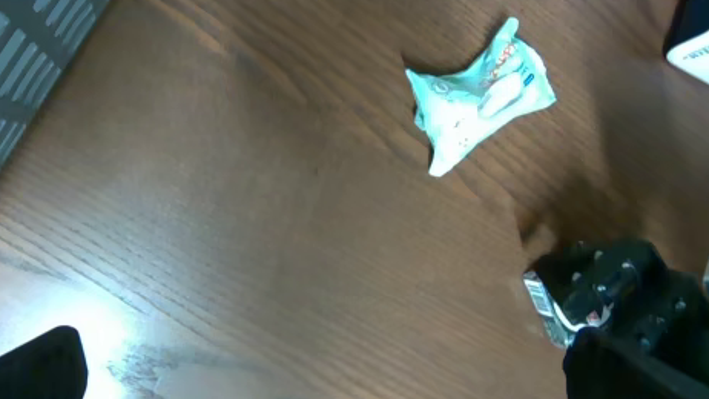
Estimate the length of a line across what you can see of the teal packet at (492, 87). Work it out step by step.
Physical size ≈ 10.8 cm
Edge pixels: (417, 126), (543, 62)
Size in the image = √((543 − 417)² + (126 − 62)²) = 141 px
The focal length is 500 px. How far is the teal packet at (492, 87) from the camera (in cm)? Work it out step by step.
Distance = focal length × physical size / size in the image = 500 × 10.8 / 141 = 38.3 cm
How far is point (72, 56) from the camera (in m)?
0.315
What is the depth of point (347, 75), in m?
0.369
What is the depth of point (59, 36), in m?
0.271
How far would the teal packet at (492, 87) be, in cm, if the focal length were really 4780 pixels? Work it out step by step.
Distance = focal length × physical size / size in the image = 4780 × 10.8 / 141 = 366.1 cm
